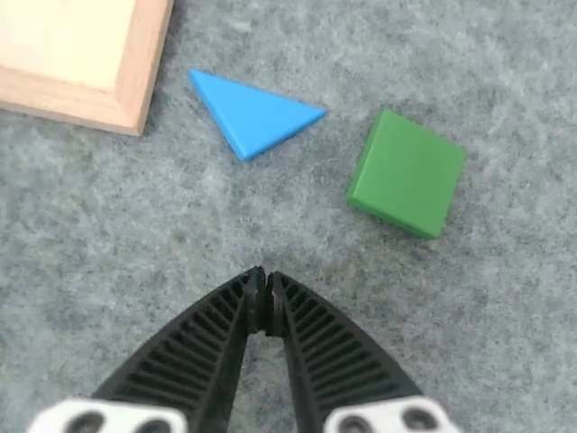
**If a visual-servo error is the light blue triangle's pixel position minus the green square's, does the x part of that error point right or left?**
left

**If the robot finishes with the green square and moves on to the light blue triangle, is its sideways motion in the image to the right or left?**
left

